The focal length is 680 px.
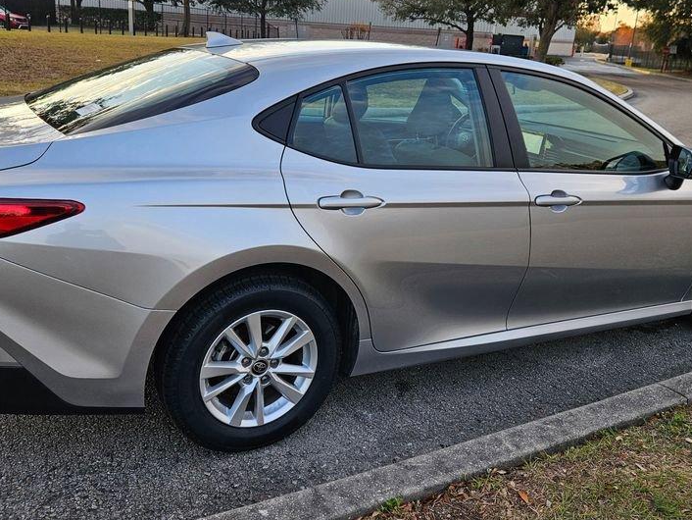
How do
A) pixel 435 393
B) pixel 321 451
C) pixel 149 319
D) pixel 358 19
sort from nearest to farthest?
pixel 149 319, pixel 321 451, pixel 435 393, pixel 358 19

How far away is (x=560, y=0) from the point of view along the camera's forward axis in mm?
30866

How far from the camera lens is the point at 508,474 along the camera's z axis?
2629 mm

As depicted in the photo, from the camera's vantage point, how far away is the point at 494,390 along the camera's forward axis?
3475 mm

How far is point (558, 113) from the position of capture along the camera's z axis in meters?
3.39

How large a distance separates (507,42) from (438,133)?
29.1 meters

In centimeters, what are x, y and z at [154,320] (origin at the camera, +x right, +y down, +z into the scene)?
(-67, 21, 238)

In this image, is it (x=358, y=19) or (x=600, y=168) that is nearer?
(x=600, y=168)

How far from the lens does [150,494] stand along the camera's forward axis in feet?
8.35

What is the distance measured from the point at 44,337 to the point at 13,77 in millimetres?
12761

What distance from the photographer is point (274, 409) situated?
2.81 meters

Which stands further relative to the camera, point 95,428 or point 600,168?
point 600,168

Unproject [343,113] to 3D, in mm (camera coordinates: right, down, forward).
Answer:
(-10, -616, 2821)

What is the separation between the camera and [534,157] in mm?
3250

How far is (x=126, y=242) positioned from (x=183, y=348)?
45 centimetres

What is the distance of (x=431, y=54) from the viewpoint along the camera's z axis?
3156mm

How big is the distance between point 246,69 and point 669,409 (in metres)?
2.42

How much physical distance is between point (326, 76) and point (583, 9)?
109ft

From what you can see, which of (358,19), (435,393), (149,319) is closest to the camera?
(149,319)

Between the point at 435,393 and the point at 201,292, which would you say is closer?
the point at 201,292

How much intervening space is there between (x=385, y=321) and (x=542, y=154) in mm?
1183

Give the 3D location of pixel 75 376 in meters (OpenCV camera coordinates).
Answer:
(-0.93, 0.40, 2.37)

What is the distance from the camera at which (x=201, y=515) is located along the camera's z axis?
2.45 metres
